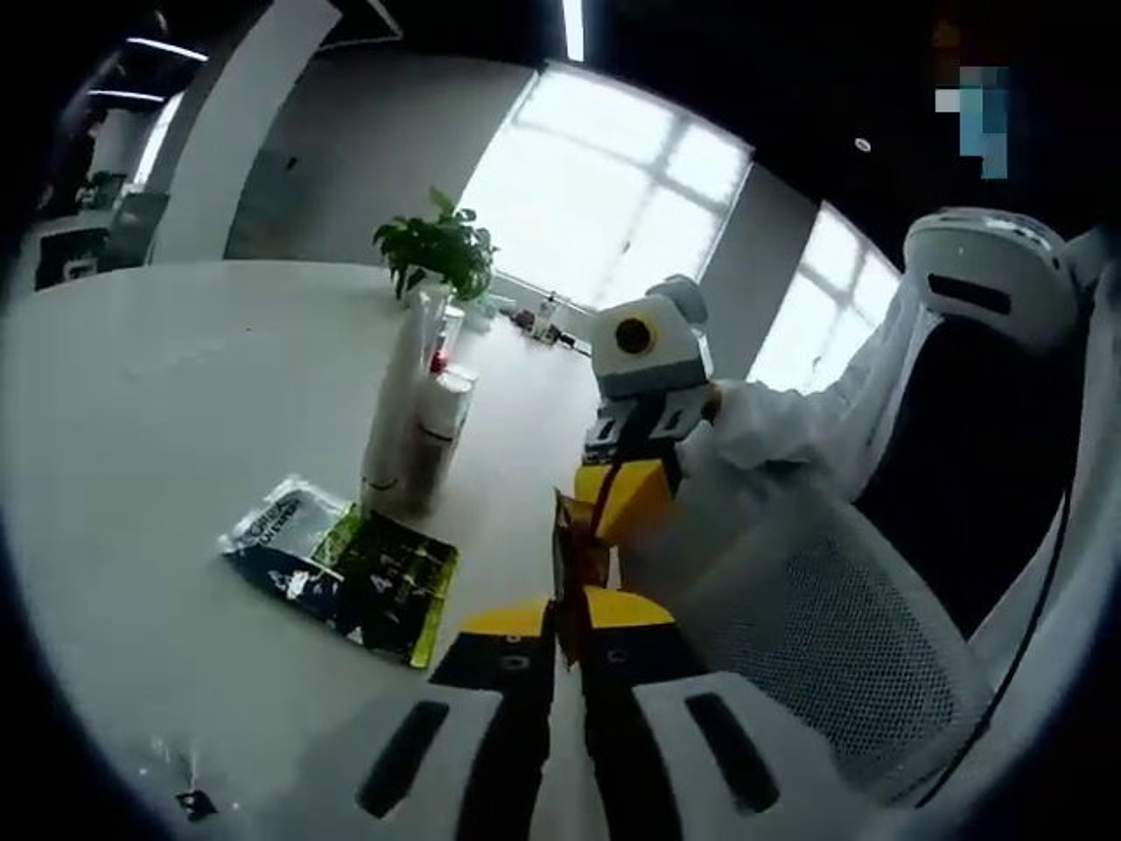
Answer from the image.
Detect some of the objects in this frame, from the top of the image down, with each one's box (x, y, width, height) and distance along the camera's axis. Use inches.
- green potted plant: [373, 187, 124, 114], 36.3 in
- white plastic bottle: [359, 296, 70, 217], 9.7 in

